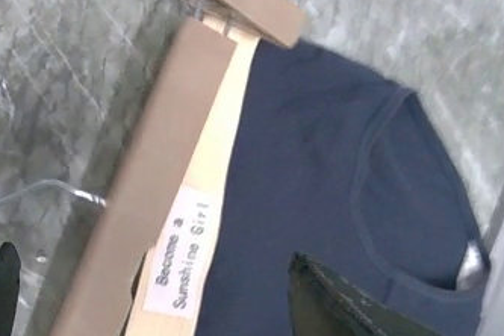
Of the two, the label seen at <180, 265> and the black garment seen at <345, 179>, the one nearest the camera is the label.
The length of the label seen at <180, 265> is about 0.062 meters.
The 3D distance between the label seen at <180, 265> and the black garment seen at <345, 179> comes to 0.119 meters.
